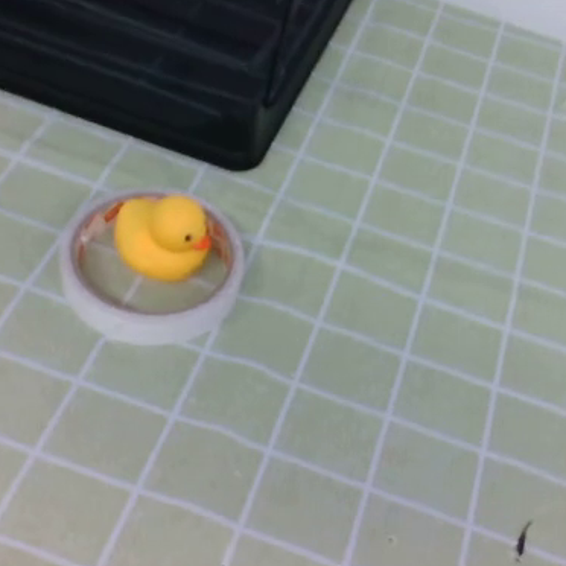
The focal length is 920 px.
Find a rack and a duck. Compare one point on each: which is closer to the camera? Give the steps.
Rack: at (165, 6), depth ≈ 61.2 cm
Duck: at (162, 238), depth ≈ 45.8 cm
Depths: 45.8 < 61.2
Closer: duck
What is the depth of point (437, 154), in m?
0.583
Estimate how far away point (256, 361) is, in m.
0.455
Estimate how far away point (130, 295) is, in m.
0.467
